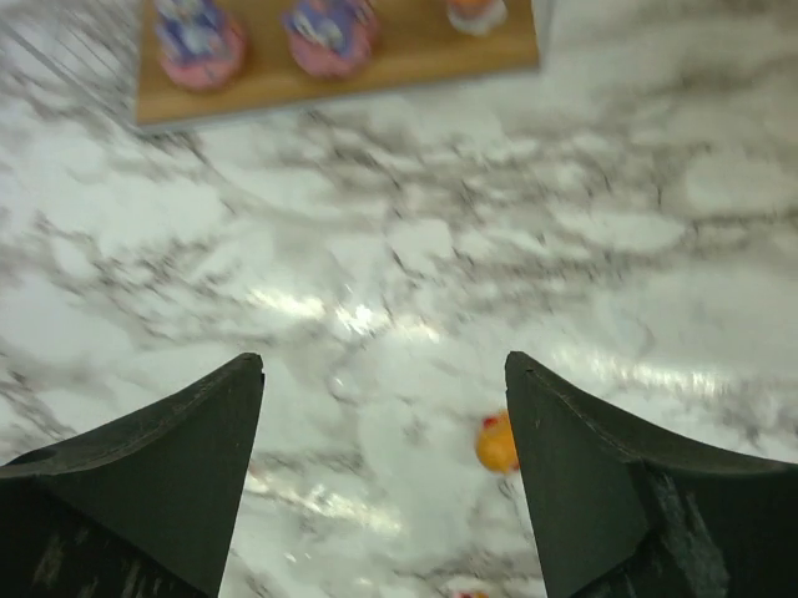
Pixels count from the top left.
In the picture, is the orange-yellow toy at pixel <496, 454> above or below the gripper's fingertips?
Below.
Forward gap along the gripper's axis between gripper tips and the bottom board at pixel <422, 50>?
26.0cm.
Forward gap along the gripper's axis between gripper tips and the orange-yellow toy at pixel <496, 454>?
1.6cm.
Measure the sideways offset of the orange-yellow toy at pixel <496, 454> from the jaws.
Right by 5.2cm.
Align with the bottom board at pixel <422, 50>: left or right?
Right.
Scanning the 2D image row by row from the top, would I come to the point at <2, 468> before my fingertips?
No.
